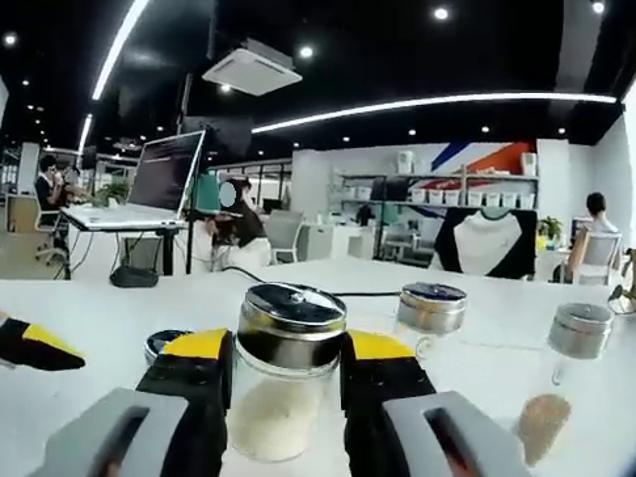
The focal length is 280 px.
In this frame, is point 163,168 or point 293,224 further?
point 293,224

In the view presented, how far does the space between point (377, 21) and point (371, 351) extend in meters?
3.170

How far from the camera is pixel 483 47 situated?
85.69 inches

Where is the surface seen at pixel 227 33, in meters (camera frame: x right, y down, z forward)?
(-1.005, -2.379, 2.443)

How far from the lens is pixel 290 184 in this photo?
574.8cm

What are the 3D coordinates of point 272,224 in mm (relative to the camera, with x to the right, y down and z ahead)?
(-433, -129, 2591)

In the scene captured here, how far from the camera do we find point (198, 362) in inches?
3.03

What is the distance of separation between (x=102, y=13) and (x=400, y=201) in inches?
174.97

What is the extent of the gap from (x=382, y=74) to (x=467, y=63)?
1235 millimetres

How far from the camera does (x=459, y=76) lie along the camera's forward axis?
2933mm

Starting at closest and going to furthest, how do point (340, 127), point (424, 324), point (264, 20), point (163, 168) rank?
1. point (424, 324)
2. point (163, 168)
3. point (264, 20)
4. point (340, 127)

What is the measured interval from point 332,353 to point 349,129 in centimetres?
580.5

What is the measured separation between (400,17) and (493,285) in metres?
2.730

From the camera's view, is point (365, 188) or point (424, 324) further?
point (365, 188)

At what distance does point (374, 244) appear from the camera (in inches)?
170.48

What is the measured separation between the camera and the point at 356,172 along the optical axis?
219.65 inches

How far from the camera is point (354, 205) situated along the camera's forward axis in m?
5.647

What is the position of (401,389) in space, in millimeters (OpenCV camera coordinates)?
(25, 44, 69)

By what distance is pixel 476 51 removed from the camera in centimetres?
229.6

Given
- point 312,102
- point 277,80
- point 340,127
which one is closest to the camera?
point 277,80

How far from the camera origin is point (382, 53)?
277.7 centimetres

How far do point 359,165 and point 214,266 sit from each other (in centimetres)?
420.0

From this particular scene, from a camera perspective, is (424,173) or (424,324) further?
(424,173)
